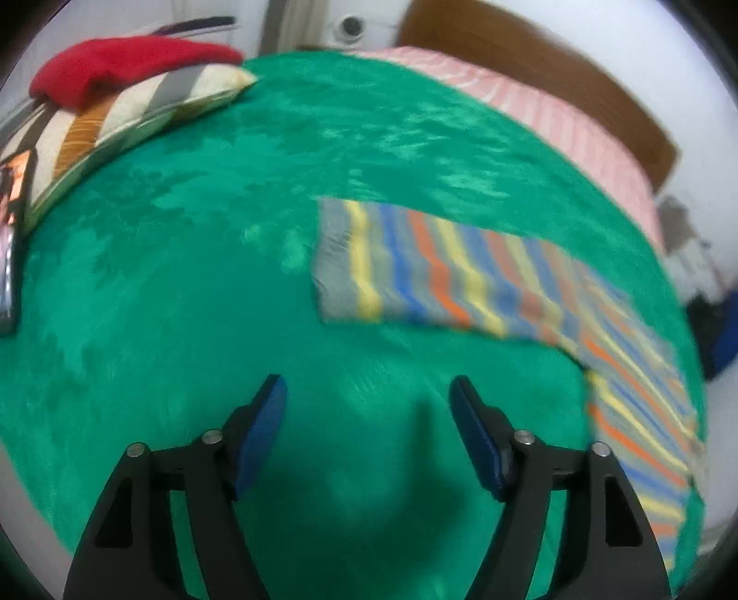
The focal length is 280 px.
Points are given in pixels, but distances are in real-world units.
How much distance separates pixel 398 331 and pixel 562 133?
4.666 ft

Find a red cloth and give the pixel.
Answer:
(120, 65)

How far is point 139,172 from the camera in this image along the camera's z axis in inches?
6.94

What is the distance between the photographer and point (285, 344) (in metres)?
0.141

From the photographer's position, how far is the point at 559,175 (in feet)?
1.642

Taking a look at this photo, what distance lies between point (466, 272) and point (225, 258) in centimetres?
15.7

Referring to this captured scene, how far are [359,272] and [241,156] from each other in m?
0.166

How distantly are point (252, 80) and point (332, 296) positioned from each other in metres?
0.357

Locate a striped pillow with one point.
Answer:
[120,129]

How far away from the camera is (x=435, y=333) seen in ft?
0.558

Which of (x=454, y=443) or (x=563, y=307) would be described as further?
(x=563, y=307)

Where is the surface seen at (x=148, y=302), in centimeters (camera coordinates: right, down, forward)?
(-12.4, -0.1, 12.8)

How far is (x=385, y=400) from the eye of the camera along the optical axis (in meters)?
0.140

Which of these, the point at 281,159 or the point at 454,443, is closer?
the point at 454,443

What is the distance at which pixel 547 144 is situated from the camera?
69.3 cm

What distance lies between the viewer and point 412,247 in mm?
186

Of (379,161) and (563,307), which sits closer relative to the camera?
(563,307)

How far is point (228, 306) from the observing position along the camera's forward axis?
0.142 m

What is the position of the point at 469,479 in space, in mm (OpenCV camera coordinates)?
(55, 95, 126)
